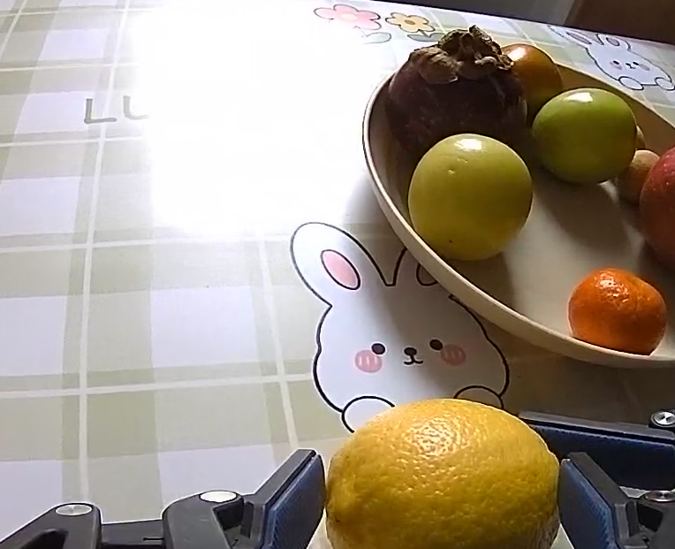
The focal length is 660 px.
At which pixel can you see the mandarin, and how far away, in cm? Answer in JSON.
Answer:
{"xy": [618, 311], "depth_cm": 21.6}

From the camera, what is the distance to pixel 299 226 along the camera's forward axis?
259mm

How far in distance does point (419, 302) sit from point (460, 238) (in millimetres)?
29

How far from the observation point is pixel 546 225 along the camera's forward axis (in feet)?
0.920

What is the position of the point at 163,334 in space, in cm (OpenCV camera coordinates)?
(-5.8, 1.9, 21.6)

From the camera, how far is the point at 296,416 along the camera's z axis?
0.671 ft

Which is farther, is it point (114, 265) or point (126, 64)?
point (126, 64)

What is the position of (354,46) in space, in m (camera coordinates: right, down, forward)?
(0.007, -0.130, 0.362)

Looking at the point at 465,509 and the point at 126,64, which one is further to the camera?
the point at 126,64

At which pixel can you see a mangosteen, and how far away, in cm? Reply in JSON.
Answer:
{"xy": [456, 91], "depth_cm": 25.3}

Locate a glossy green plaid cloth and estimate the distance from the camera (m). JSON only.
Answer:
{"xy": [9, 263], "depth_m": 0.222}

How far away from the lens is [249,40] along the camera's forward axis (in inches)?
13.65

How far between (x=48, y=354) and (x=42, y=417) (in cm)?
2.3

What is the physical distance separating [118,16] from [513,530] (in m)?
0.337

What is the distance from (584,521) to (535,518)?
0.025m

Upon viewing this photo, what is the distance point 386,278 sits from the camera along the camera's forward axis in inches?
9.85

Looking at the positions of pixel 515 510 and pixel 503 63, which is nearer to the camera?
pixel 515 510

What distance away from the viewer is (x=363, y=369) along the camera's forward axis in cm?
22.1

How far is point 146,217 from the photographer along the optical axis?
0.814 feet

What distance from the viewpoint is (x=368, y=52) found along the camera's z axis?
1.180ft
